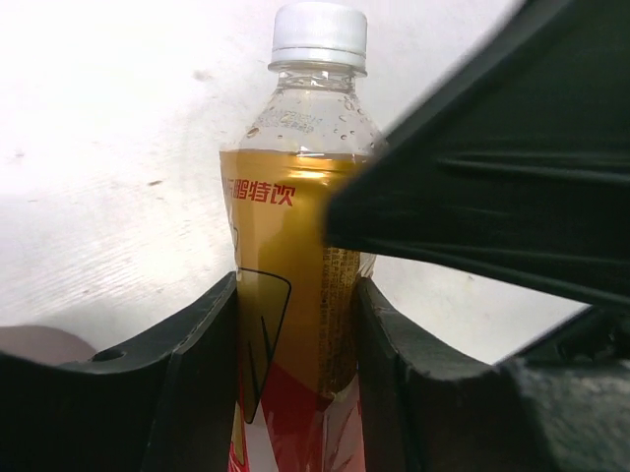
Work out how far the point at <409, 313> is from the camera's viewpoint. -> Approx. 44.5 centimeters
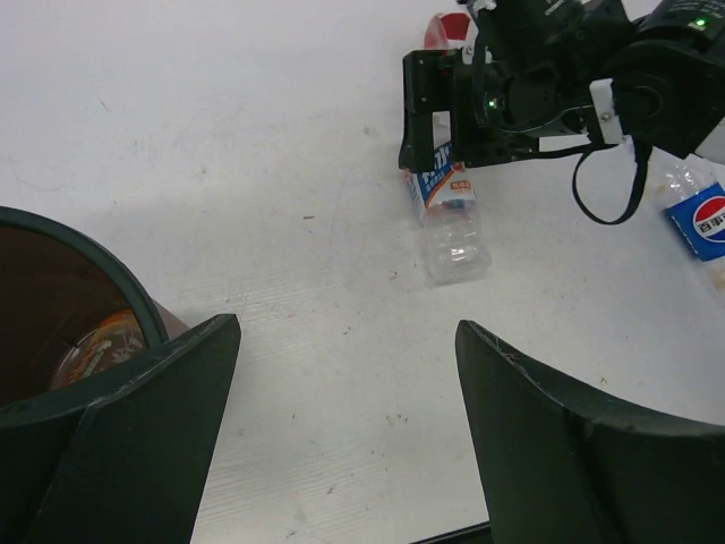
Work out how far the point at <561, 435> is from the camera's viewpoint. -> Approx. 7.0 centimeters
